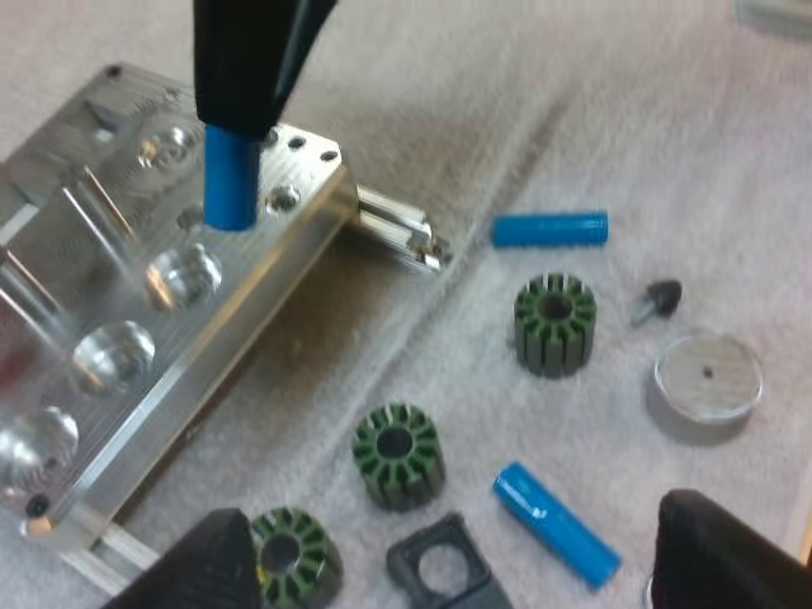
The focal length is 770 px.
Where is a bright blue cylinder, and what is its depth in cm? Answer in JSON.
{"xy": [539, 229], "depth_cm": 43.8}
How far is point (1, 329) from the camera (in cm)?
38.6
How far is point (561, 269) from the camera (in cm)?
43.7
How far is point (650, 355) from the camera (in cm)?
40.4
